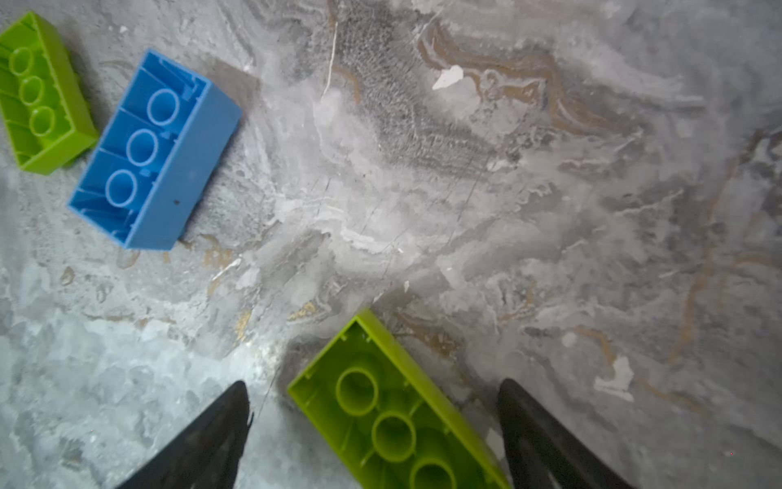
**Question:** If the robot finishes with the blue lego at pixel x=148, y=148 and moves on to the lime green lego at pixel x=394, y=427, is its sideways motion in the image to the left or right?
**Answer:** Right

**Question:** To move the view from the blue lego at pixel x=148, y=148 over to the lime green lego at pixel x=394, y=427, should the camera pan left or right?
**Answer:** Right

